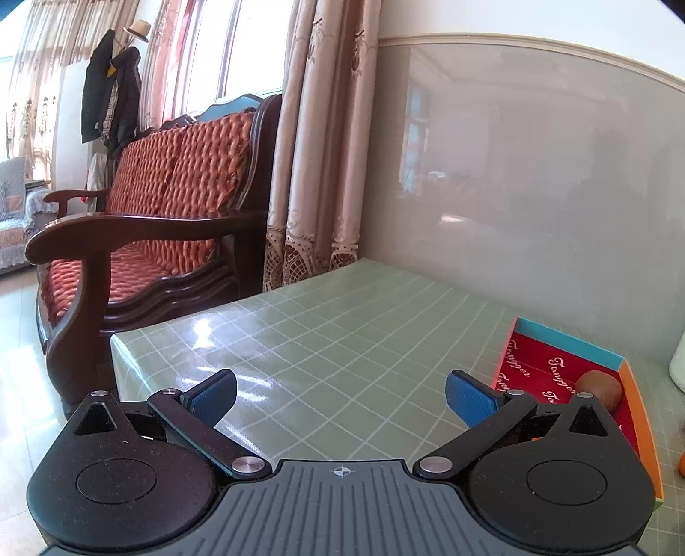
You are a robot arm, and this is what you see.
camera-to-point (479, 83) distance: 49.0 cm.
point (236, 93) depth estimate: 109.3 cm.
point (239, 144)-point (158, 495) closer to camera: Point (158, 495).
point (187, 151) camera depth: 92.2 cm.
